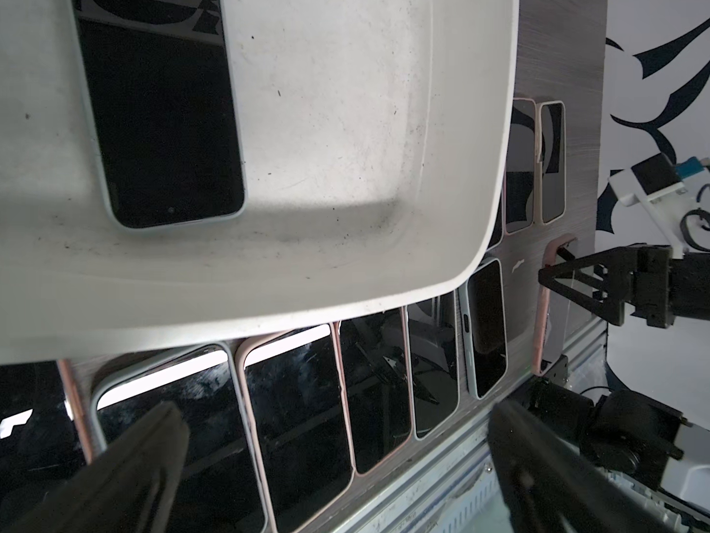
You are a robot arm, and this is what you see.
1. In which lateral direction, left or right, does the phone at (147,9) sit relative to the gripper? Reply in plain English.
Relative to the gripper, the phone at (147,9) is on the left.
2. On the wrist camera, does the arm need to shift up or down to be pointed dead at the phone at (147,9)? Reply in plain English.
To point right at the phone at (147,9), the image-frame shift for the gripper is up.
